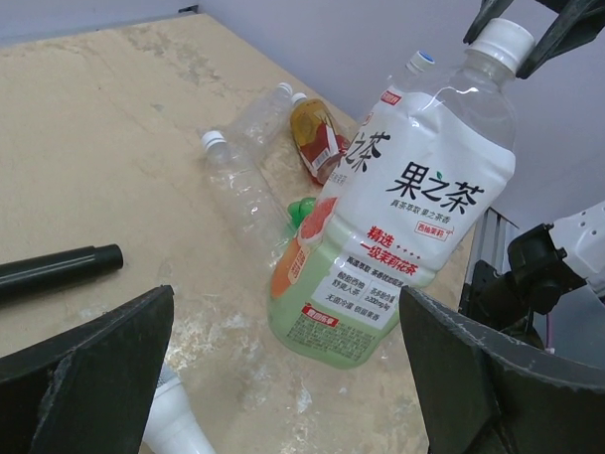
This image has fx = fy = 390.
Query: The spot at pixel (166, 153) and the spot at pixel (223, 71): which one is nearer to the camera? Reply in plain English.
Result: The spot at pixel (166, 153) is closer.
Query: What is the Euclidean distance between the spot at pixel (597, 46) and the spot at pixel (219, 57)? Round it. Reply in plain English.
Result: Around 0.62 m, point to point.
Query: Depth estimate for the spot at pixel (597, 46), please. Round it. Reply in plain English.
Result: That's 0.59 m.
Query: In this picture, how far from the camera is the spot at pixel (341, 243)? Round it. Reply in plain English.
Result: That's 0.22 m.
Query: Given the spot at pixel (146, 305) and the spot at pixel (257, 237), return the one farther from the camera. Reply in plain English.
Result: The spot at pixel (257, 237) is farther.
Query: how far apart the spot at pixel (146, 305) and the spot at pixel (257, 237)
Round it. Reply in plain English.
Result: Close to 0.35 m.
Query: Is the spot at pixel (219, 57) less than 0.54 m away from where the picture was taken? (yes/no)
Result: No
